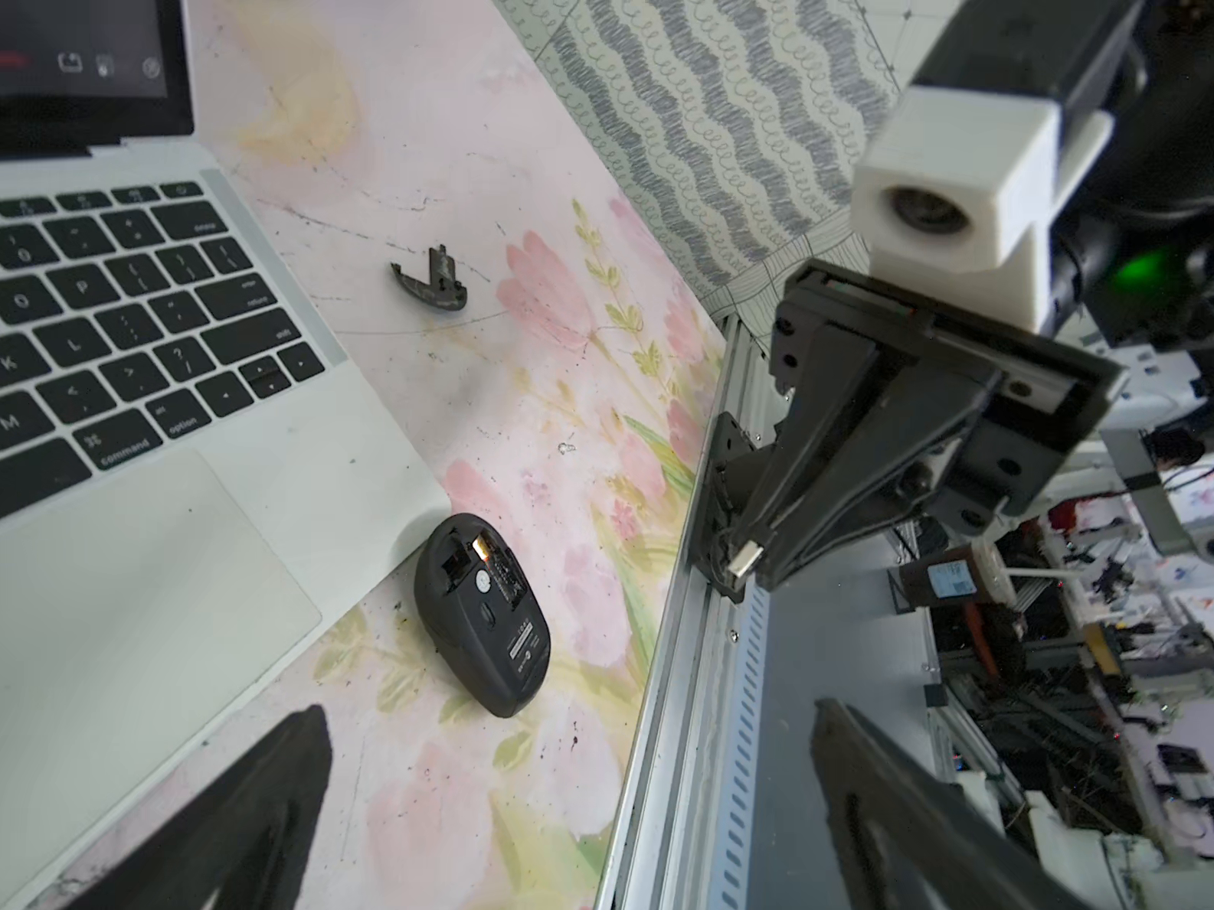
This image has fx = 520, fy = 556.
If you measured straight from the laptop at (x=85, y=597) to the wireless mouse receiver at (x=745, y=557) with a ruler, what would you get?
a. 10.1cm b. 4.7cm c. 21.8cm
c
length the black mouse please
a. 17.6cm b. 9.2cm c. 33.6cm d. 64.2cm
b
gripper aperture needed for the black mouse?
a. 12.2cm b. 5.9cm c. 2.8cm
b
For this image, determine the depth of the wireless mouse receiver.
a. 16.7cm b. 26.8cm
a
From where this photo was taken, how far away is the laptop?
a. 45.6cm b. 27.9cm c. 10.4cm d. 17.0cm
d
